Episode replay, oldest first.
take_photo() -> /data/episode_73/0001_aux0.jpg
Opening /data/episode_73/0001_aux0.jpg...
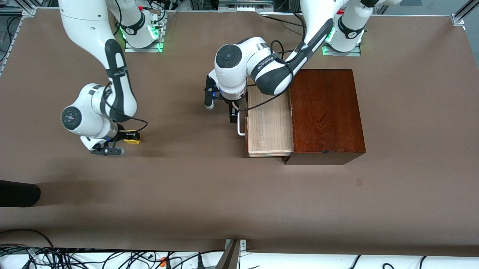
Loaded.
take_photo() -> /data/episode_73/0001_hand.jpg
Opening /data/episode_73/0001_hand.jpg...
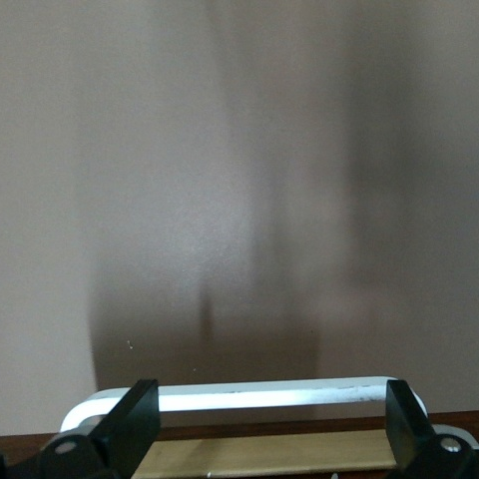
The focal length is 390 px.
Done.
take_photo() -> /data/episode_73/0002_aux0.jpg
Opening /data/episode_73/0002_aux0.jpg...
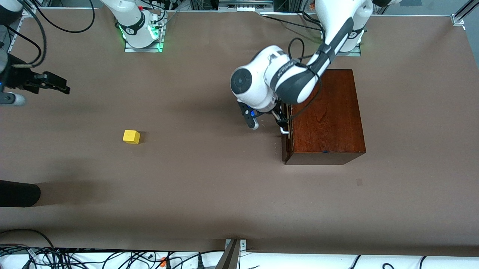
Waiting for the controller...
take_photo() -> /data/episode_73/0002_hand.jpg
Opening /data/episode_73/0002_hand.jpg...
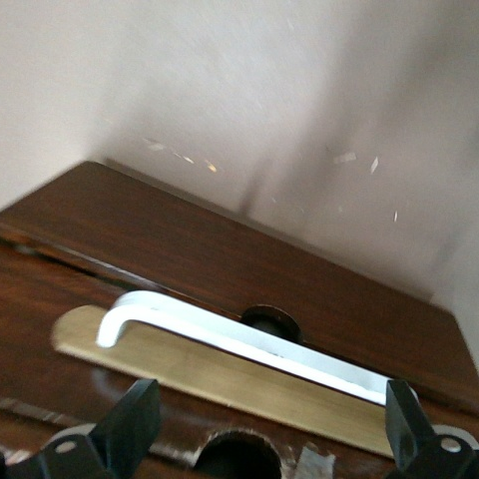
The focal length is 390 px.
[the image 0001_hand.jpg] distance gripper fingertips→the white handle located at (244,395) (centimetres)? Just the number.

1.8

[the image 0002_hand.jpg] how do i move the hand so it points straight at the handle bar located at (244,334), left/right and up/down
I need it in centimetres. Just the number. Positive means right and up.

-1.4, 1.8

